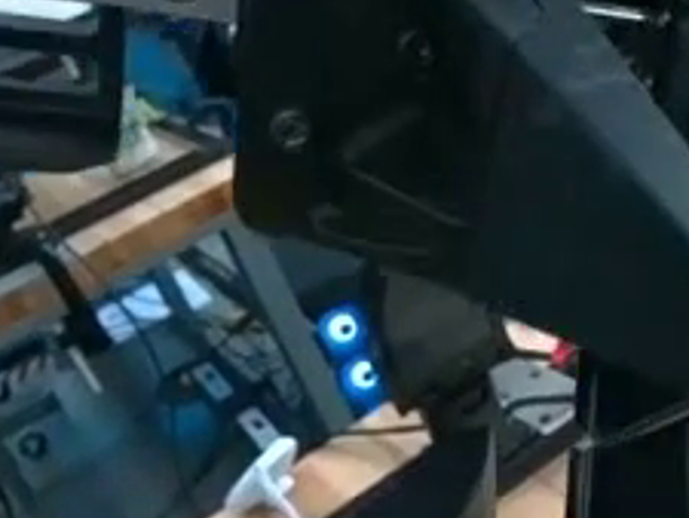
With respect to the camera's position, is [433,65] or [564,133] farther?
[433,65]

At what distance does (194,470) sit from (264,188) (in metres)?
2.367

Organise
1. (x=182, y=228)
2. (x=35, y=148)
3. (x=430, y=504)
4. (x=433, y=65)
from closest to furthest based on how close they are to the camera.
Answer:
(x=430, y=504), (x=433, y=65), (x=35, y=148), (x=182, y=228)

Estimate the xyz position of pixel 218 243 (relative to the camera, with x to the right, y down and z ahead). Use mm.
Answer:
(-197, -24, 1757)

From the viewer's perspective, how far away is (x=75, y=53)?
0.492ft

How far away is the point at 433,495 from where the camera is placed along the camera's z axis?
8.6cm

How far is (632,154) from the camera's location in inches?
3.33

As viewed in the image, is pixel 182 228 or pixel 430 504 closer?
pixel 430 504

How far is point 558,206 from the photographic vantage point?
0.093 metres

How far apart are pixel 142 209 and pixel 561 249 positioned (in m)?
1.568

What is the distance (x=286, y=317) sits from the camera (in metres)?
1.801

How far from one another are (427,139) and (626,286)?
0.043 metres

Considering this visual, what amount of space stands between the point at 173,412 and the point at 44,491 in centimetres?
36.9

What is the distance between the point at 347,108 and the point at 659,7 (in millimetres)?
51

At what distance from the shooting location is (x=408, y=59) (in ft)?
0.406

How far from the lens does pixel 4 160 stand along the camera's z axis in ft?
0.490

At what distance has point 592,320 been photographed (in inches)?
3.61

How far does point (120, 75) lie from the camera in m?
0.152

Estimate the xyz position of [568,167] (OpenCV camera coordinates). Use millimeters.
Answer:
(21, -9, 91)

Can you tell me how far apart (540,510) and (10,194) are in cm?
101.4

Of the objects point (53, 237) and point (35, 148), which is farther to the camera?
point (53, 237)

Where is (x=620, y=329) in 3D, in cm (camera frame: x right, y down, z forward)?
(2.5, 0.6, 8.8)

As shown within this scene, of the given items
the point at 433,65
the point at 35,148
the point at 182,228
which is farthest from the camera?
the point at 182,228
